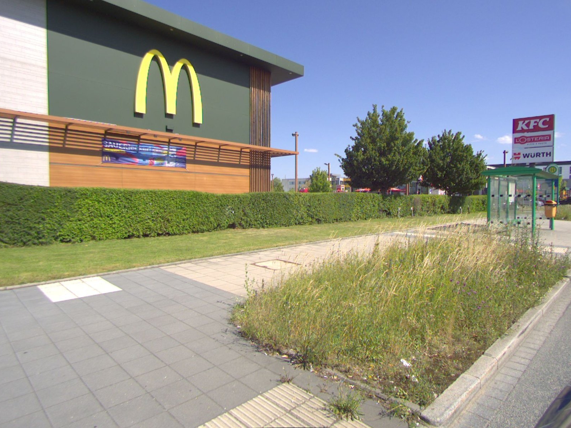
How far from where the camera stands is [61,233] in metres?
9.44

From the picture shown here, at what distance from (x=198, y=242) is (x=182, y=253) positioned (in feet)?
5.75

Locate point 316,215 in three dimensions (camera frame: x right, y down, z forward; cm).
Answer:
(140, 8, 1604)

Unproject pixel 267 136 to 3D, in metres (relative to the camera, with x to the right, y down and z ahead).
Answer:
(-1.09, -4.61, 21.80)

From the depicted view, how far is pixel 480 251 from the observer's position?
18.5 feet

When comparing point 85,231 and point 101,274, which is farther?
point 85,231

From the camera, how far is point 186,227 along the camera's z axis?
11.7 m

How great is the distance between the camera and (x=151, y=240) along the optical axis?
33.1ft

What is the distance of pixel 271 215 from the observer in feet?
46.6

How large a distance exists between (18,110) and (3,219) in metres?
6.74

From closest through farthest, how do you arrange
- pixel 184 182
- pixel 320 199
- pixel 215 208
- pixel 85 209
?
pixel 85 209 < pixel 215 208 < pixel 320 199 < pixel 184 182

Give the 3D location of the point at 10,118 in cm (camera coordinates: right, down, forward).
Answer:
(-1011, -339, 1328)

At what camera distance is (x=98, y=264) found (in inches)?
272

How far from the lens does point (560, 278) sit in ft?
21.2

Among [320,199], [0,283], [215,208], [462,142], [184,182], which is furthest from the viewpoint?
[462,142]

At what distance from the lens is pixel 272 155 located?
23.9m

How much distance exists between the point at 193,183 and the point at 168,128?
9.31 feet

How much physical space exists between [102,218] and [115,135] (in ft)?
23.5

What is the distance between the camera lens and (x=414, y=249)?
7.04 metres

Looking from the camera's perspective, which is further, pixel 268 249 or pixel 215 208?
pixel 215 208

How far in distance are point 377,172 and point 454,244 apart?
47.9 ft

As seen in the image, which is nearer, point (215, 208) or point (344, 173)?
point (215, 208)

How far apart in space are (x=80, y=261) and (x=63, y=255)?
87 cm
